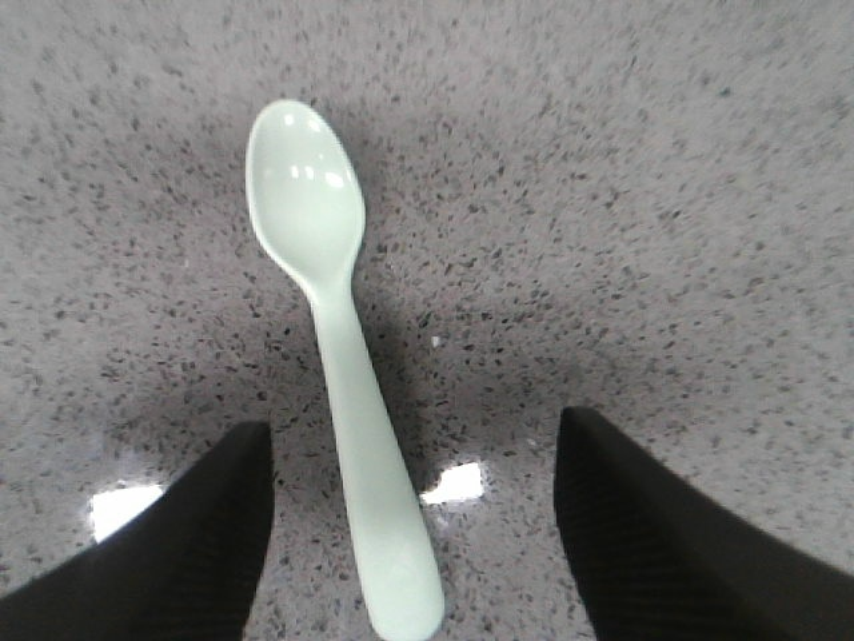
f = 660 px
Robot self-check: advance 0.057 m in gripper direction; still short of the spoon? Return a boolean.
true
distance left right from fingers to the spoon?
left: 0.032 m
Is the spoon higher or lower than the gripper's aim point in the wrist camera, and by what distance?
up: 0.025 m
